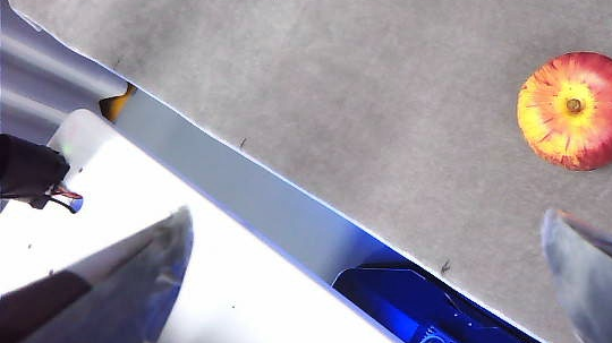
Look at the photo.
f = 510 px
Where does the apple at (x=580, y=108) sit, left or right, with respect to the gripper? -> right
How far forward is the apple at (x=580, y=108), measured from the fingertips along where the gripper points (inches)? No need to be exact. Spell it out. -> six inches
